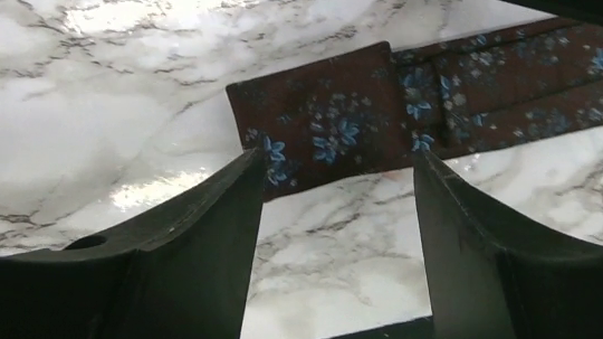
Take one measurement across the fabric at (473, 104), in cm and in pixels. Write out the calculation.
Physical span ≈ 6.2 cm
Opposite edges: (460, 39), (484, 151)
Span in pixels = √((484 − 460)² + (151 − 39)²) = 115 px
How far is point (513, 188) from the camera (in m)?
0.26
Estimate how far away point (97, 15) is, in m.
0.21
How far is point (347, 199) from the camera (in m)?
0.24
